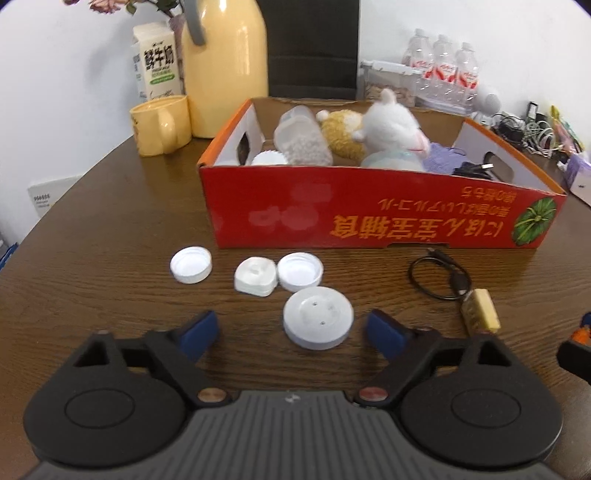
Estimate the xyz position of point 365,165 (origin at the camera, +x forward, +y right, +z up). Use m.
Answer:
(0.208, 0.057, 0.064)

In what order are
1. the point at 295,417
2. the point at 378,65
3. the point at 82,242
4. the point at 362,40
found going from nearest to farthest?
the point at 295,417 → the point at 82,242 → the point at 378,65 → the point at 362,40

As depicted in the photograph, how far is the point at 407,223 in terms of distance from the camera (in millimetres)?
190

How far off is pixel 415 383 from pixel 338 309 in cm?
8.9

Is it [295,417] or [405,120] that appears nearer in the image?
[295,417]

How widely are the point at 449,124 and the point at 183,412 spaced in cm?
44.6

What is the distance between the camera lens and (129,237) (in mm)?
223

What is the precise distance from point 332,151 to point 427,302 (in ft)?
0.613

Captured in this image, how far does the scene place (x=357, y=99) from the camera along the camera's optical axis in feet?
1.635

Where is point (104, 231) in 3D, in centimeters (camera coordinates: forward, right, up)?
(23.2, -19.1, 1.5)

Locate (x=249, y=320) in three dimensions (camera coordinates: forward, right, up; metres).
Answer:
(0.163, -0.027, -0.045)

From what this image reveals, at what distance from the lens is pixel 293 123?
0.259m

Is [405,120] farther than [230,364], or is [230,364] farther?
[405,120]

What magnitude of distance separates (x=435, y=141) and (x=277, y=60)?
32.7 cm

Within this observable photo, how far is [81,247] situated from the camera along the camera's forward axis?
21.4 centimetres

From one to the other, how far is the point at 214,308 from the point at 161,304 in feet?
0.128

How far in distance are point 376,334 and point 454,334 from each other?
0.219 feet

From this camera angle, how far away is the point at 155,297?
17.4 centimetres

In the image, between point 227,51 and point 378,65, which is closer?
point 227,51

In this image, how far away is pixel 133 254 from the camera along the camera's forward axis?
0.207 m

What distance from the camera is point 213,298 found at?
175 millimetres

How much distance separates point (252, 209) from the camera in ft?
0.600

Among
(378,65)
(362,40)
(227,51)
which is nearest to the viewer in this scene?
(227,51)
